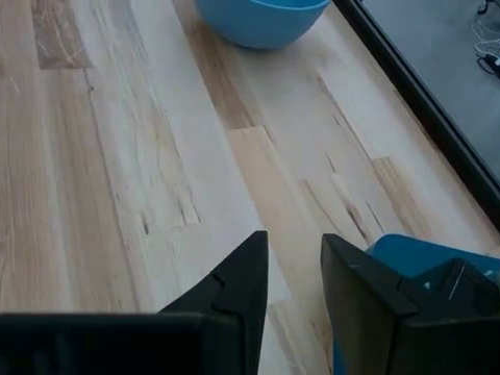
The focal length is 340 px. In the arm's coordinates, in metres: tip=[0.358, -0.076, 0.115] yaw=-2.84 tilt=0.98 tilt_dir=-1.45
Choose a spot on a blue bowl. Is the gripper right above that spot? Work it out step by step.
Blue bowl: pixel (260, 24)
Where the gripper would land: (227, 331)
Offset right in the image ≈ 0.003 m
Offset up in the image ≈ 0.251 m
Image right, in the arm's axes = (cos(yaw), sin(yaw)) = (cos(-2.84), sin(-2.84)) = (-0.955, -0.297)
Image up, in the arm's axes = (-sin(yaw), cos(yaw)) = (0.297, -0.955)
Move = offset right * image right + offset up * image up = 0.003 * (-0.955, -0.297) + 0.251 * (0.297, -0.955) = (0.072, -0.241) m
Goal = tip + move = (0.358, -0.076) + (0.072, -0.241) = (0.430, -0.317) m
Distance to move = sqrt(0.072^2 + (-0.241)^2) = 0.252 m
Lined up (within 0.02 m)? 0.252 >= 0.02, so no
